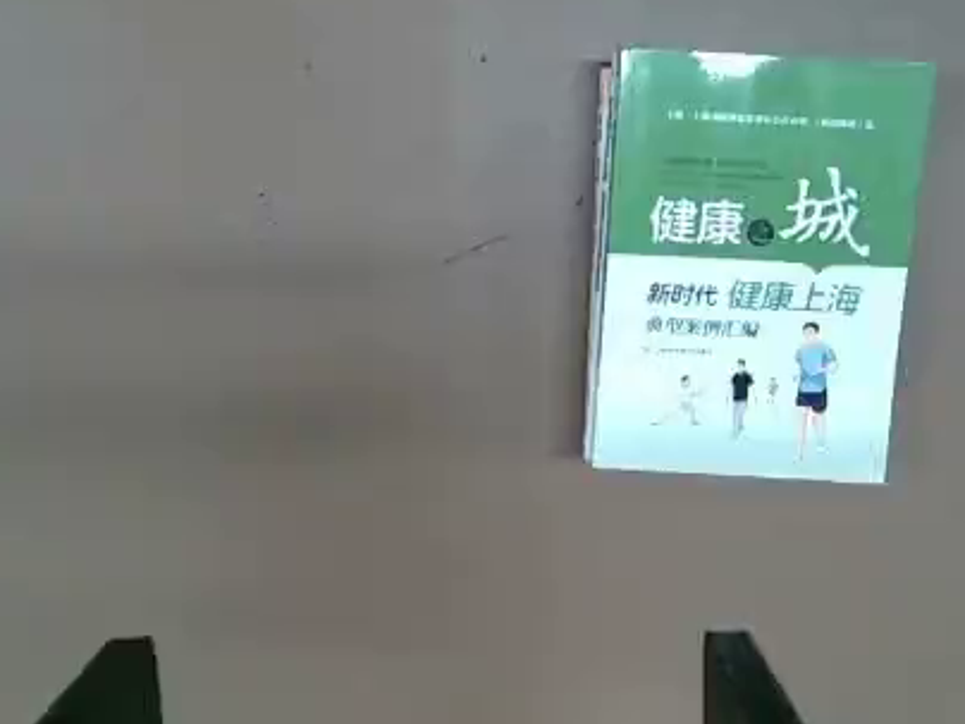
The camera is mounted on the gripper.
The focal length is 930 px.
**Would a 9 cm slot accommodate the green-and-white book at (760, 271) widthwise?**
no

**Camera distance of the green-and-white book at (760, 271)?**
52.4 cm

